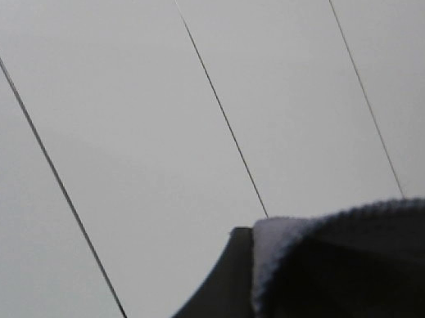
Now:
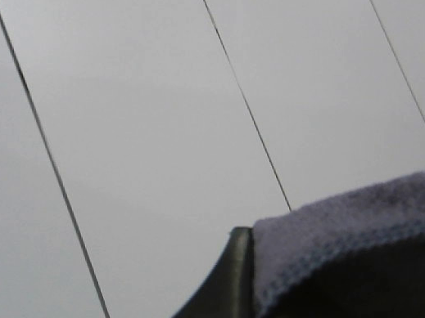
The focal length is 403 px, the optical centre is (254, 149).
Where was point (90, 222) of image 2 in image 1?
[63, 172]
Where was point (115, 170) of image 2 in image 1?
[79, 126]
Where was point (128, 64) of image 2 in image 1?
[81, 29]
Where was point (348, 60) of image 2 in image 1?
[282, 17]
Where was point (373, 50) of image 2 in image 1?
[304, 7]
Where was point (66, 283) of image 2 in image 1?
[48, 221]
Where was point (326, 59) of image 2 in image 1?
[262, 17]
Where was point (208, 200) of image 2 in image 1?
[163, 148]
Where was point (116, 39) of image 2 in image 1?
[68, 6]
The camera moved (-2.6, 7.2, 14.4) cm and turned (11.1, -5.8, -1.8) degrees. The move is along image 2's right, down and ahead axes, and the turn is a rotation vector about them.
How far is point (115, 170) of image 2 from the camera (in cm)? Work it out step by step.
In image 1: (79, 126)
Lens distortion: small
Corrected for the turn = (79, 126) rotated by (-11.1, 5.8, 1.8) degrees = (124, 199)
Shift in y = 199 - 170 = 29 px
Pixels from centre = 199 - 149 = 50 px
Depth = (focal length * move down - pixels from centre * move ahead) / shift = (403 * 7.2 - 50 * 14.4) / 29 = (2901.6 - 720) / 29 = 2181.6 / 29 = 75.2 cm
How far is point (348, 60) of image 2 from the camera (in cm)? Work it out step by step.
In image 1: (282, 17)
Lens distortion: small
Corrected for the turn = (282, 17) rotated by (-11.1, 5.8, 1.8) degrees = (324, 100)
Shift in y = 100 - 60 = 40 px
Pixels from centre = 100 - 149 = -49 px
Depth = (focal length * move down - pixels from centre * move ahead) / shift = (403 * 7.2 - (-49) * 14.4) / 40 = (2901.6 - (-705.6)) / 40 = 3607.2 / 40 = 90.2 cm
